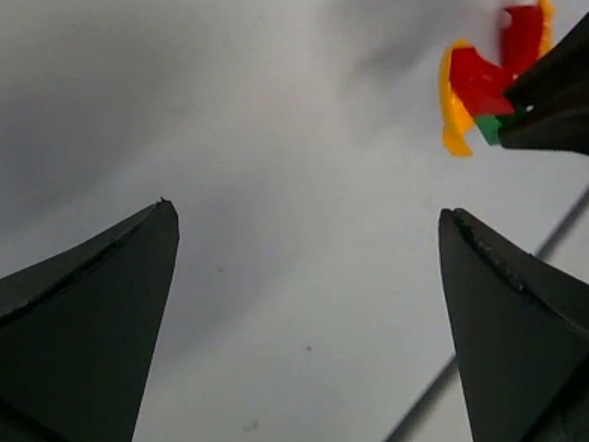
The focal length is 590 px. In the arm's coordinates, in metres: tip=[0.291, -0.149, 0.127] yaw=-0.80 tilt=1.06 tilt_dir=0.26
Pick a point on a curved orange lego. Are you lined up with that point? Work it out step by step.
Curved orange lego: at (456, 117)
Going straight down, the gripper lands at: (122, 185)
Error right in the picture ≈ 0.110 m
Error up in the picture ≈ 0.030 m
Picture right, in the arm's axes = (cos(yaw), sin(yaw)) = (cos(-0.80), sin(-0.80)) = (0.697, -0.717)
Picture up, in the arm's axes = (-sin(yaw), cos(yaw)) = (0.717, 0.697)
Move = error right * picture right + error up * picture up = 0.110 * (0.697, -0.717) + 0.030 * (0.717, 0.697) = (0.098, -0.058) m
Goal = tip + move = (0.291, -0.149) + (0.098, -0.058) = (0.389, -0.207) m
Distance to move = sqrt(0.098^2 + (-0.058)^2) = 0.114 m
Lined up (within 0.02 m)? 0.114 >= 0.02, so no
